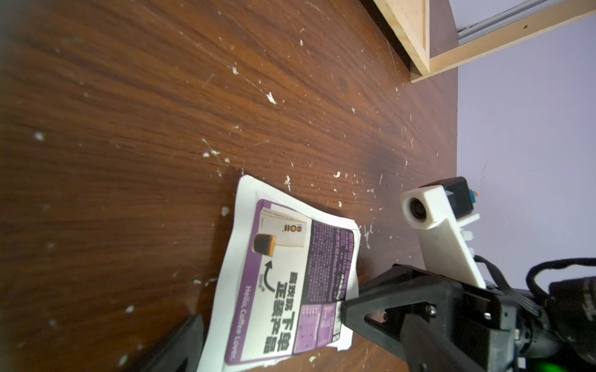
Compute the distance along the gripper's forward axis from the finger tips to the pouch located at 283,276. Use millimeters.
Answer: 24
